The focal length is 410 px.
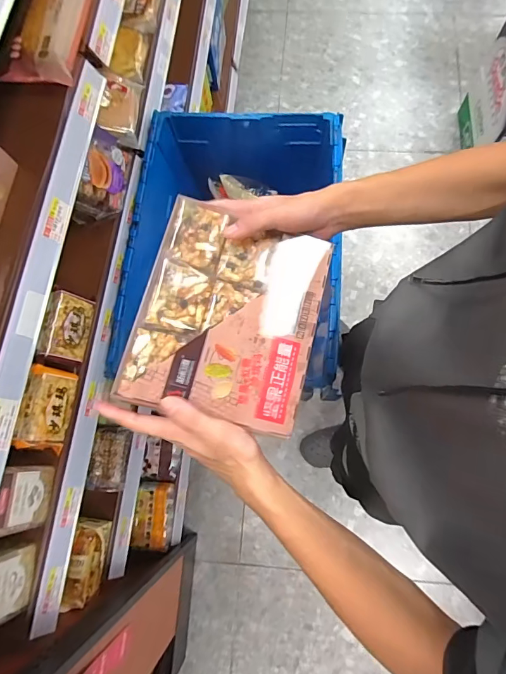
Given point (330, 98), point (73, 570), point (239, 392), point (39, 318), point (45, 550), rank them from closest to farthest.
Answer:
1. point (239, 392)
2. point (39, 318)
3. point (45, 550)
4. point (73, 570)
5. point (330, 98)

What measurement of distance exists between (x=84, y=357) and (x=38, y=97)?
16.66 inches

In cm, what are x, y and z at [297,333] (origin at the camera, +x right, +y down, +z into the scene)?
(4.6, -0.4, 41.0)

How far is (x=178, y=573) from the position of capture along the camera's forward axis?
1295mm

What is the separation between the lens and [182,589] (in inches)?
50.89

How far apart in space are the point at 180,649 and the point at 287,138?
4.676 feet

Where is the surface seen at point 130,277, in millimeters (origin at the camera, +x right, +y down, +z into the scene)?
(-233, -116, 788)

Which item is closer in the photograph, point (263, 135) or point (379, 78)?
point (263, 135)

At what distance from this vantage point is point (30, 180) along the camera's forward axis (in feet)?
2.096

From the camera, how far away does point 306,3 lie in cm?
194.4

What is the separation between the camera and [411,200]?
419 mm

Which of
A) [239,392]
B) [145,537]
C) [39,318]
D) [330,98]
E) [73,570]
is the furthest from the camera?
[330,98]

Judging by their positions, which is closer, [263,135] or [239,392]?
[239,392]

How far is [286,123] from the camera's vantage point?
0.884 meters

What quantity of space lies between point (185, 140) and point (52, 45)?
0.360 meters

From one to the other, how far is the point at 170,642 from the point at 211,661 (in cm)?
26.1

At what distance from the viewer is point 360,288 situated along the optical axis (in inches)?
61.12

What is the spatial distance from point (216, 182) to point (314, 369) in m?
0.532

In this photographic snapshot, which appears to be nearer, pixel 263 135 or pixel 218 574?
pixel 263 135

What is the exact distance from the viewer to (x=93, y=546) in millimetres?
895

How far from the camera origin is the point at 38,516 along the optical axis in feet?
2.212

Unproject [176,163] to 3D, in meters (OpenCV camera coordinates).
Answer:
(-0.176, -0.405, 0.940)

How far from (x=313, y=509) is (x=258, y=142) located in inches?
32.24
